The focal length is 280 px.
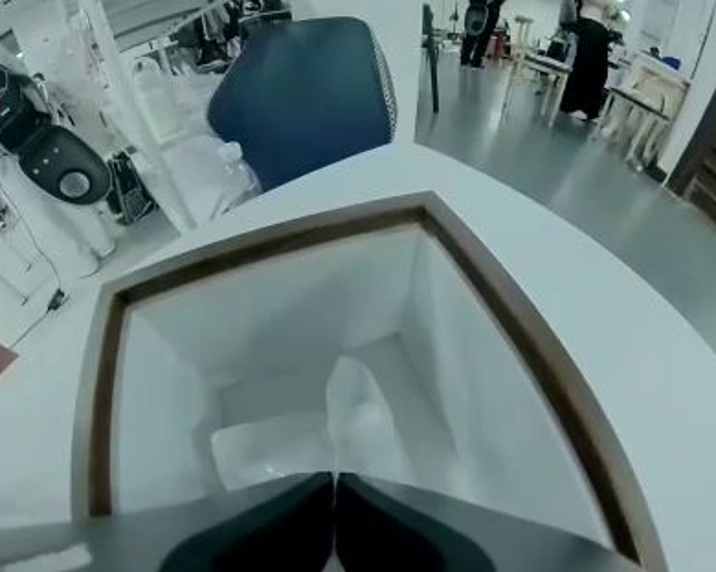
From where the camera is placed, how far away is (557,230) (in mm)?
232

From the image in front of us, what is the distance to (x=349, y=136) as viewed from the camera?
51.1cm

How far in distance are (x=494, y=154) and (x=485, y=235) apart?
1459 mm

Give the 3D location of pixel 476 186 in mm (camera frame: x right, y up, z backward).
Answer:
(120, 104, -274)

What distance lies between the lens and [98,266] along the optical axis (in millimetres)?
1282

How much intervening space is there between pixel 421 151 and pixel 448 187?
0.085 m

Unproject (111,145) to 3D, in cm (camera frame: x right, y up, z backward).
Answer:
(-345.9, 221.2, -306.9)

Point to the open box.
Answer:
(540, 363)

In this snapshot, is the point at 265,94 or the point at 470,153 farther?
the point at 470,153

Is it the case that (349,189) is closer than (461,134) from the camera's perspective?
Yes

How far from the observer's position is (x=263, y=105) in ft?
1.801

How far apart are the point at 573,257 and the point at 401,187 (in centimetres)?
16.8

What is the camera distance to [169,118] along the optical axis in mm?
643

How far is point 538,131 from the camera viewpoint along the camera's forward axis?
1.659 metres

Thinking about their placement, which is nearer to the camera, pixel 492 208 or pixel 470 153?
pixel 492 208

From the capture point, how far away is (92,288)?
119.0 centimetres

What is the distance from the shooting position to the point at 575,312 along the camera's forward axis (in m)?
0.175

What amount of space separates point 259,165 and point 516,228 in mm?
574
